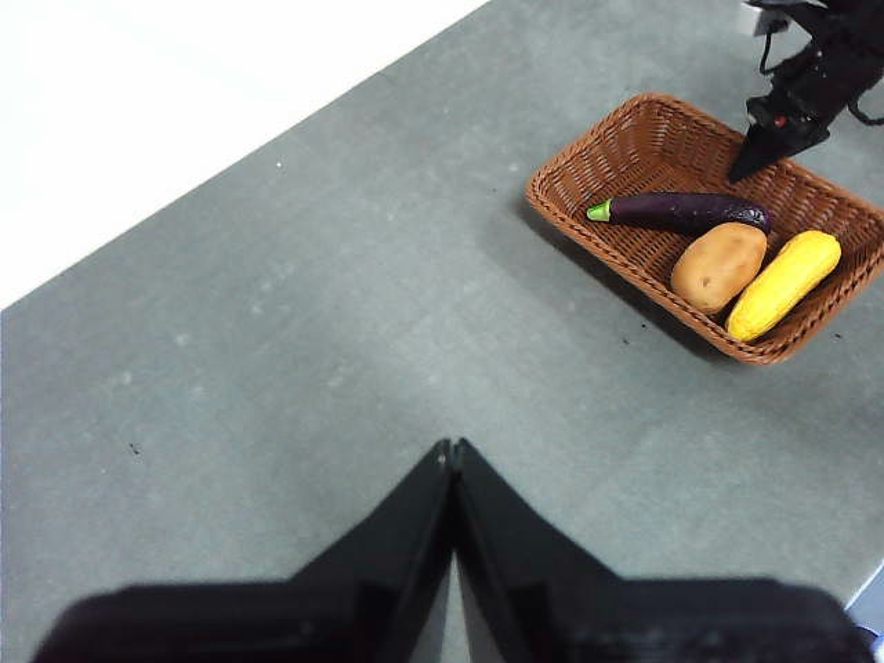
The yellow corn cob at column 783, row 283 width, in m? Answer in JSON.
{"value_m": 0.038}

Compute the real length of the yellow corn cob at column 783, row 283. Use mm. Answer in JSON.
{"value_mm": 127}

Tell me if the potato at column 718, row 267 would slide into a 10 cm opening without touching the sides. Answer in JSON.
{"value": true}

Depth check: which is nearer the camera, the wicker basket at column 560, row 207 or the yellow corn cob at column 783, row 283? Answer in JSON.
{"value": "yellow corn cob"}

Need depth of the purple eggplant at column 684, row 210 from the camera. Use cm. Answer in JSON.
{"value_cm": 59.3}

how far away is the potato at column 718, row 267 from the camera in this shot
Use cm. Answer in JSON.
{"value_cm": 54.0}

